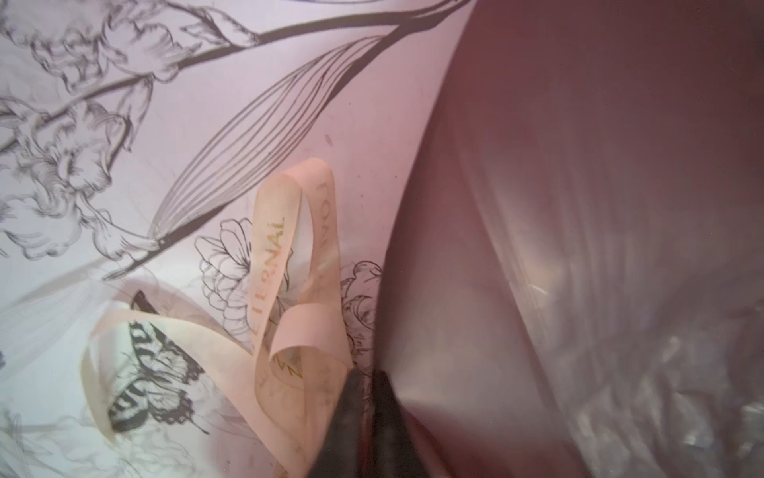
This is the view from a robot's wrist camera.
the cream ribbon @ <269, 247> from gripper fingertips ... 88 mm
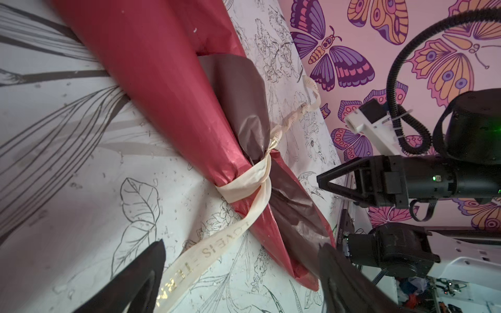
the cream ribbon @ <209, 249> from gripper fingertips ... 81 mm
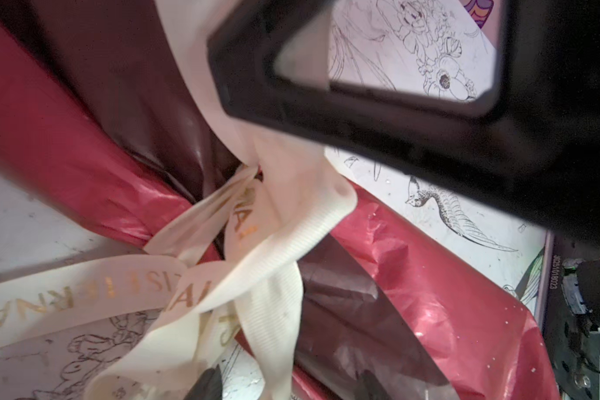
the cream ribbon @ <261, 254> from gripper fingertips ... 45 mm
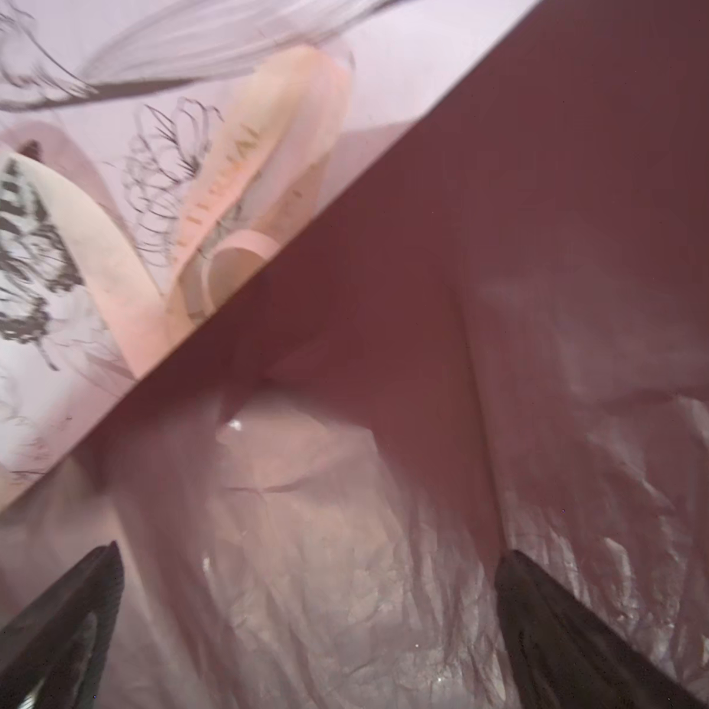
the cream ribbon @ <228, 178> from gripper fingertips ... 144 mm
